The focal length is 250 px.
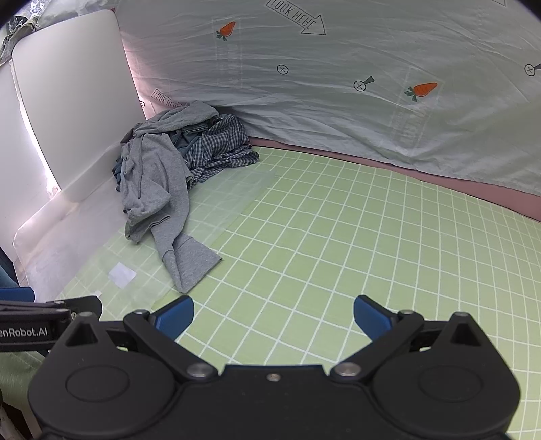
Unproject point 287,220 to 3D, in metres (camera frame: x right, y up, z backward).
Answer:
(0.019, 0.027, -0.443)

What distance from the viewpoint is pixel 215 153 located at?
2.011ft

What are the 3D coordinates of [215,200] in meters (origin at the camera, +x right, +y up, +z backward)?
(-0.124, 0.072, -0.505)

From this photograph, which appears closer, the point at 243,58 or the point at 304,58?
the point at 304,58

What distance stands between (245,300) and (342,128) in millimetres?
458

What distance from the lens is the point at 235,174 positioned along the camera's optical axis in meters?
0.573

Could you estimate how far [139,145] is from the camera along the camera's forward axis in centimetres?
53.6

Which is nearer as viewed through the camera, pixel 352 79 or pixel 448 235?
pixel 448 235

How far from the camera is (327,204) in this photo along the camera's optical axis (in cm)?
46.5

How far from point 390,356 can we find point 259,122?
0.679 meters

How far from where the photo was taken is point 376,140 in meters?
0.523

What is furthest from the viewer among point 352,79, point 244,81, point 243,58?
point 244,81

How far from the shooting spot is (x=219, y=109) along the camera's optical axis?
650mm

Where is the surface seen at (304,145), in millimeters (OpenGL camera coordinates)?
(73, 232, -616)

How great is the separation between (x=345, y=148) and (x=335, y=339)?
1.494 ft

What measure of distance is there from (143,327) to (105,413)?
41mm

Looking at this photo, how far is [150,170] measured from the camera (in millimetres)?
503

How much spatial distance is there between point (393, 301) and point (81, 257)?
0.586 metres

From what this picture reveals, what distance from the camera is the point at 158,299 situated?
0.342 meters

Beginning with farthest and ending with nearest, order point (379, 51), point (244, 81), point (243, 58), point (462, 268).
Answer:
point (244, 81), point (243, 58), point (379, 51), point (462, 268)

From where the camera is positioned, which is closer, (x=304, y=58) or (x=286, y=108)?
(x=304, y=58)

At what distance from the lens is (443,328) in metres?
0.070

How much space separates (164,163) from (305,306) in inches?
16.43
